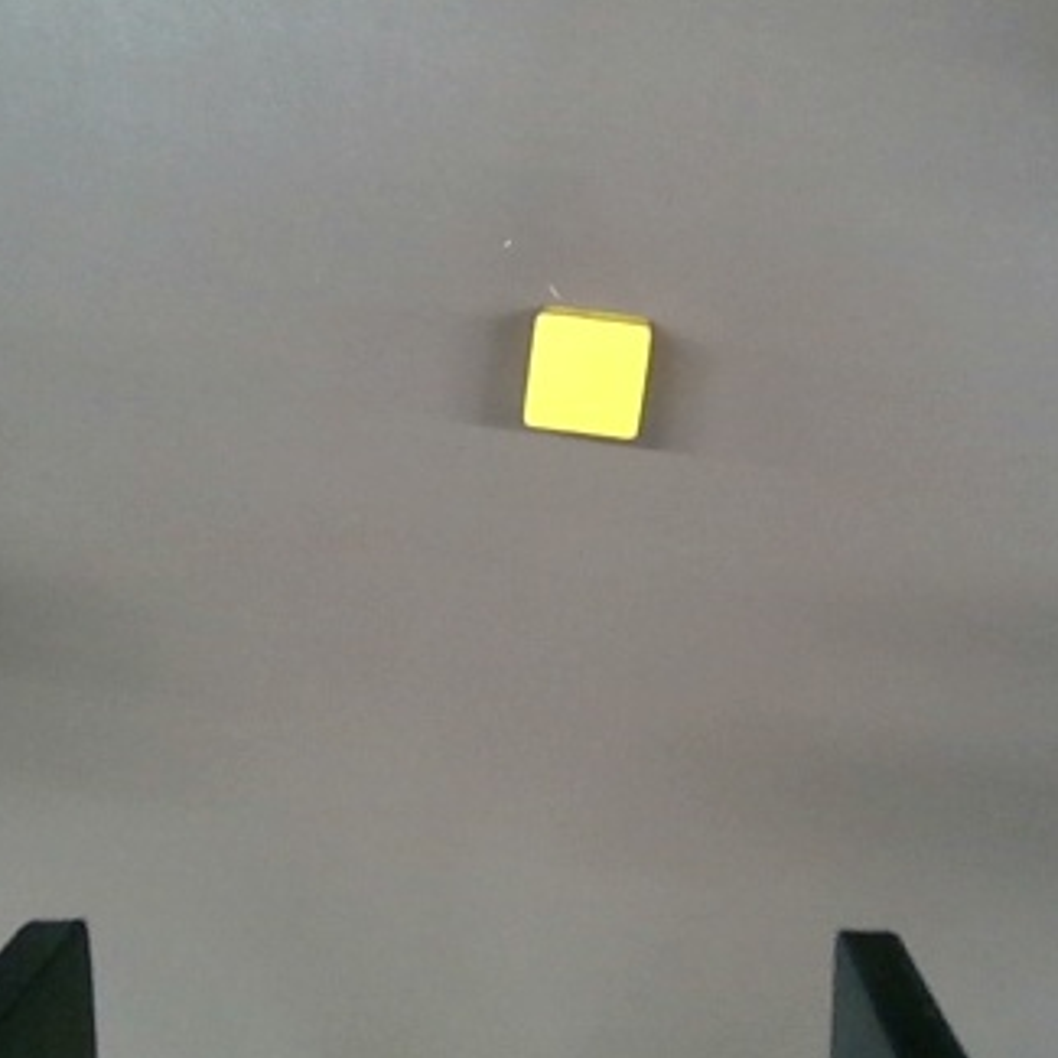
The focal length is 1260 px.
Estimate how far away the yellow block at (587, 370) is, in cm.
53.1
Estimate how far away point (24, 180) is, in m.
0.58
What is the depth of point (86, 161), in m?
0.58
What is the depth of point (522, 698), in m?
0.63
